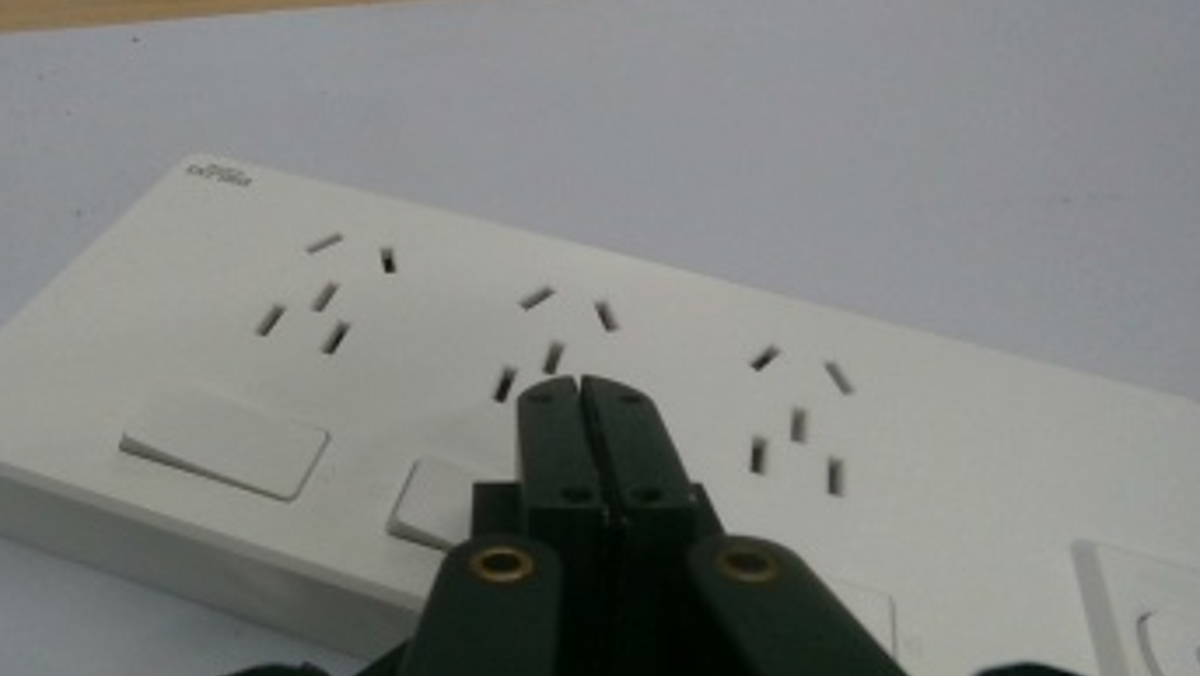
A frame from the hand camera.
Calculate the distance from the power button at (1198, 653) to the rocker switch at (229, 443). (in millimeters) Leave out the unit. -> 146
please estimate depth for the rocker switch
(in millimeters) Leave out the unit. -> 117
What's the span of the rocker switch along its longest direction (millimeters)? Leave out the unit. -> 29
